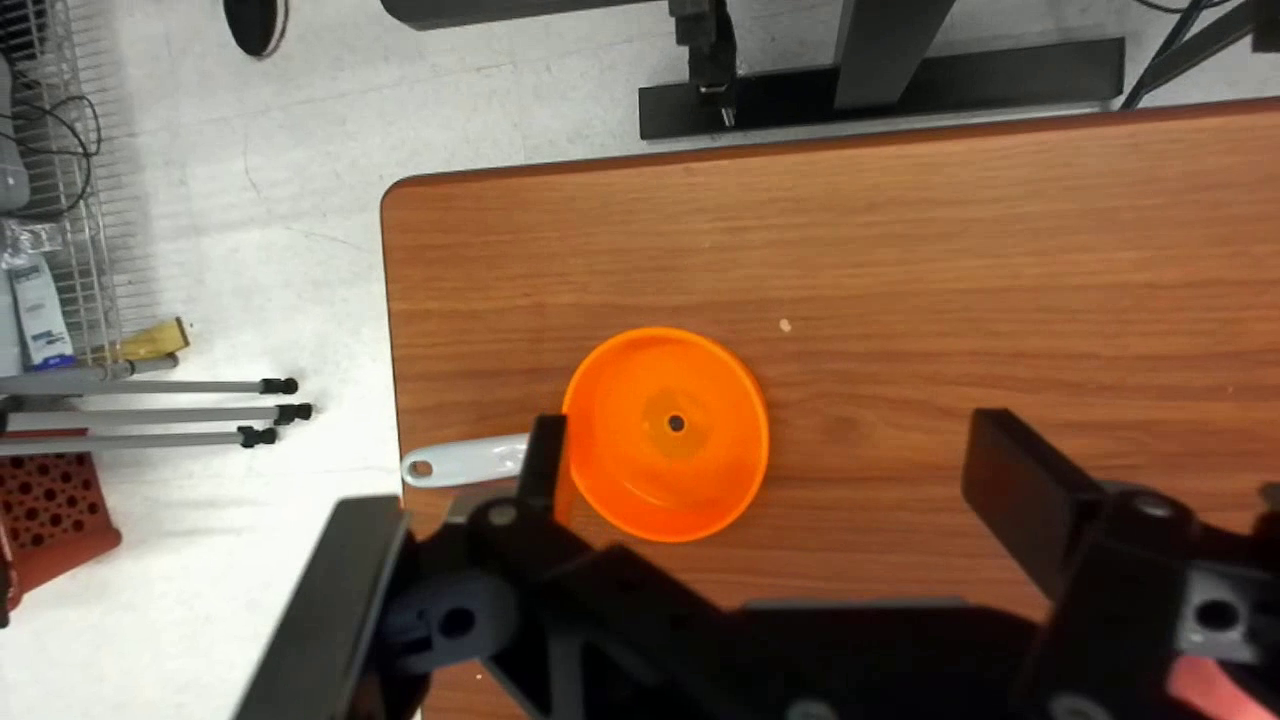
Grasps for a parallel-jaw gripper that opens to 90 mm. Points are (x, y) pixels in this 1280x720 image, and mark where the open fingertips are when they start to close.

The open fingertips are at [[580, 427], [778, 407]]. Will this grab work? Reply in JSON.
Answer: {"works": true}

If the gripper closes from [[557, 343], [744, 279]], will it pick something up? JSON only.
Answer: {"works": false, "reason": "slips"}

